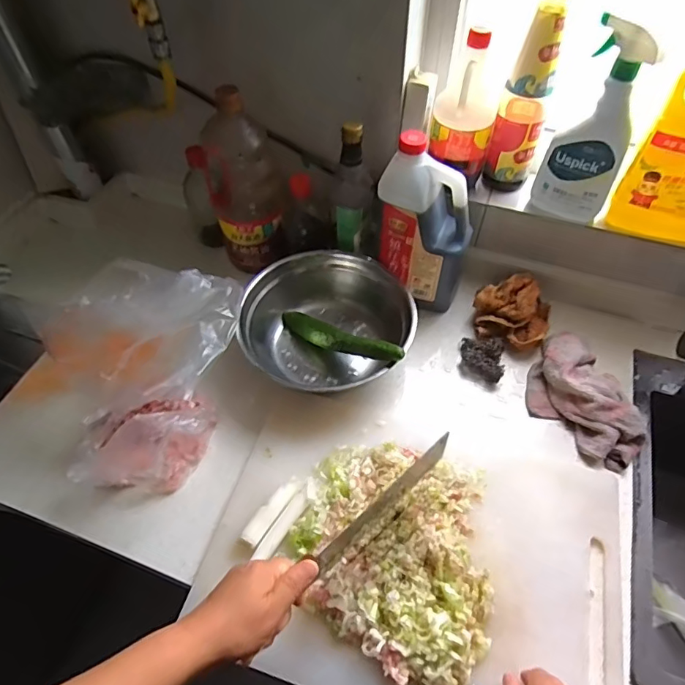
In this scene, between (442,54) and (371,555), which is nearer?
(371,555)

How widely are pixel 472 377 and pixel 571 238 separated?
0.36 meters

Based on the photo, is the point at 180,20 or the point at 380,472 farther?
the point at 180,20

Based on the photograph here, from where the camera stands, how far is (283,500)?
0.58 metres

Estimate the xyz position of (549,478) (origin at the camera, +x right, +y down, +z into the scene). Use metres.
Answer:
(0.271, 0.178, 0.629)

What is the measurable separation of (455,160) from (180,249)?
2.434 ft

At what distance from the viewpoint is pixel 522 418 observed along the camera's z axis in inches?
27.11

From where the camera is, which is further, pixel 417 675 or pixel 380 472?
pixel 380 472

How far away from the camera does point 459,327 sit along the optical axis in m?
0.79

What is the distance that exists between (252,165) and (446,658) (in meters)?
0.66

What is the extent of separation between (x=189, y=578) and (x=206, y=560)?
0.085 ft

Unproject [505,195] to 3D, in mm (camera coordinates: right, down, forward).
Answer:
(269, -242, 789)

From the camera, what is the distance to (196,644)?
377 millimetres

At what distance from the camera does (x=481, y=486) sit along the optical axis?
2.006 feet

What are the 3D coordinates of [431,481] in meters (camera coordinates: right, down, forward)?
(0.112, 0.175, 0.604)

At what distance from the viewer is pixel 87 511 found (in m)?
0.62

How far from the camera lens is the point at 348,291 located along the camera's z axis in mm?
721

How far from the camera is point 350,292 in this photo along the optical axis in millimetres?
721

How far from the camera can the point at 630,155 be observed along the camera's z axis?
667mm

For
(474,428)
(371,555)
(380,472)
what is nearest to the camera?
(371,555)

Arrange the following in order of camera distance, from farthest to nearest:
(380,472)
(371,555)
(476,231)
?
(476,231)
(380,472)
(371,555)

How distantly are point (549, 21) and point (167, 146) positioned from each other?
0.76 metres

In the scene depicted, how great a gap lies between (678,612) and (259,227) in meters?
0.89
